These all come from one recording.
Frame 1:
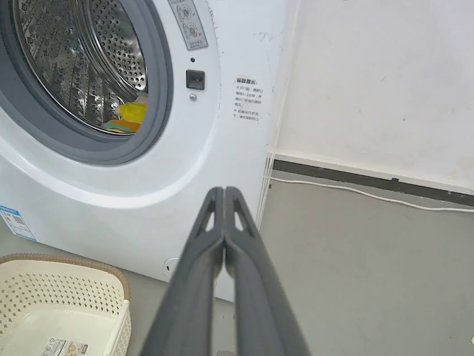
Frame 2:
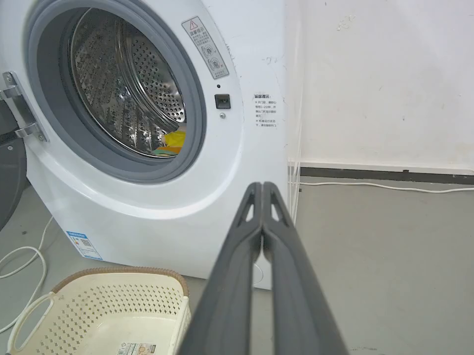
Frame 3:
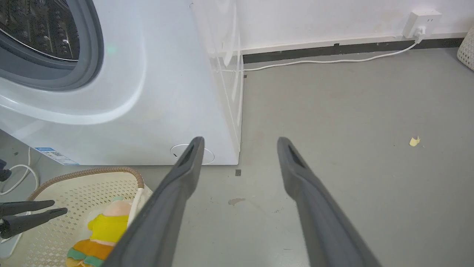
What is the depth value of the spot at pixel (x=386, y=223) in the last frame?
Somewhere near 39.7cm.
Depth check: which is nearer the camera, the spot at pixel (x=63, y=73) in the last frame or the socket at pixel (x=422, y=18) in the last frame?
It's the spot at pixel (x=63, y=73) in the last frame.
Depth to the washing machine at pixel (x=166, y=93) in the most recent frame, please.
30.5cm from the camera.
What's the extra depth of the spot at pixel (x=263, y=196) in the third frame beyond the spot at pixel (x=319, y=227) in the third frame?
41.6cm farther.
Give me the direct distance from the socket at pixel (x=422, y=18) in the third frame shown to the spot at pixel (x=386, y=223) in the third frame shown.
approx 73.5cm
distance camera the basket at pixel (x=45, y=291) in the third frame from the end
The depth is 53.0cm.
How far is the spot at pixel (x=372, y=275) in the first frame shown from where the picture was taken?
Looks like 69.4cm.
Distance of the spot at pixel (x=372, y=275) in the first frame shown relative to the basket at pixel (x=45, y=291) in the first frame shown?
Around 74.9cm, point to point.
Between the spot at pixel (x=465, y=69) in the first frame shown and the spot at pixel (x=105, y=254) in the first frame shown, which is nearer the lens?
The spot at pixel (x=105, y=254) in the first frame shown, I think.
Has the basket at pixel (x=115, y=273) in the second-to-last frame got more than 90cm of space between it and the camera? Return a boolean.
False
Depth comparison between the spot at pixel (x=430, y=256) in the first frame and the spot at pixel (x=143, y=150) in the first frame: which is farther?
The spot at pixel (x=430, y=256) in the first frame is further.
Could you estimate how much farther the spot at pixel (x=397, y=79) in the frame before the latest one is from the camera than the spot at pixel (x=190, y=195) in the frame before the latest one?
It's 21.6cm farther away.
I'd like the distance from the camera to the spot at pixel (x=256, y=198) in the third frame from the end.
The camera is 38.8cm from the spot at pixel (x=256, y=198) in the third frame from the end.
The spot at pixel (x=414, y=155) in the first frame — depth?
Its depth is about 85.8cm.
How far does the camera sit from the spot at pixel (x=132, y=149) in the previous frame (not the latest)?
Looks like 59.9cm.
